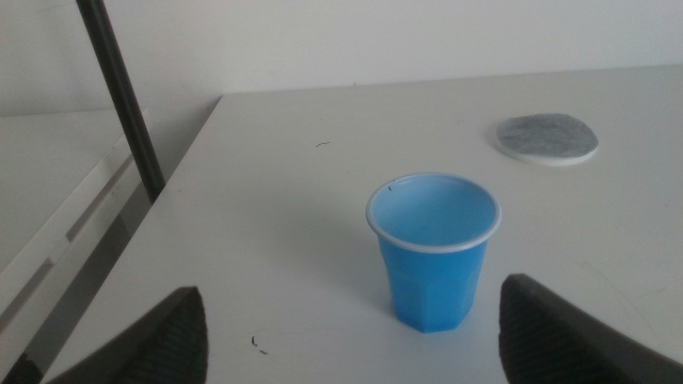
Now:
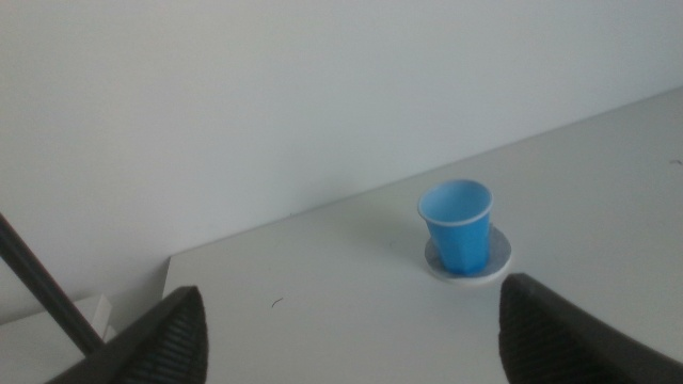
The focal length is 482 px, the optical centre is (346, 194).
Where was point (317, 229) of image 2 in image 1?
[379, 101]
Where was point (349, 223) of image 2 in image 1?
[415, 102]
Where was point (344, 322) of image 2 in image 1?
[388, 172]
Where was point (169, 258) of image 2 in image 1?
[219, 97]
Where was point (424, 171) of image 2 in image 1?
[508, 75]
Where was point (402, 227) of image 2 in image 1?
[473, 113]
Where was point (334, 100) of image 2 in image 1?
out of view
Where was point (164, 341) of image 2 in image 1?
on the gripper
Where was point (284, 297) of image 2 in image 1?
[330, 143]
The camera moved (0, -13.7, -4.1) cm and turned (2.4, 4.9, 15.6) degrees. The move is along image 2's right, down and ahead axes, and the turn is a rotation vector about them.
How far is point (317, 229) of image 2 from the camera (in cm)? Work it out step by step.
Match in image 1: (379, 101)
Lens distortion: small
With the camera's turn undone = (379, 101) rotated by (-2.4, -4.9, -15.6) degrees = (315, 122)
Disparity in y = 122 - 229 = -107 px
Pixels from centre = 122 - 194 = -72 px
Depth = (focal length * move down - pixels from centre * move ahead) / disparity = (482 * (-13.7) - (-72) * (-4.1)) / (-107) = (-6603.4 - 295.2) / (-107) = -6898.6 / (-107) = 64.5 cm
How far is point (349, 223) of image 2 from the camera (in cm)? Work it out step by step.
Match in image 1: (415, 102)
Lens distortion: small
With the camera's turn undone = (415, 102) rotated by (-2.4, -4.9, -15.6) degrees = (349, 114)
Disparity in y = 114 - 223 = -109 px
Pixels from centre = 114 - 194 = -80 px
Depth = (focal length * move down - pixels from centre * move ahead) / disparity = (482 * (-13.7) - (-80) * (-4.1)) / (-109) = (-6603.4 - 328) / (-109) = -6931.4 / (-109) = 63.6 cm
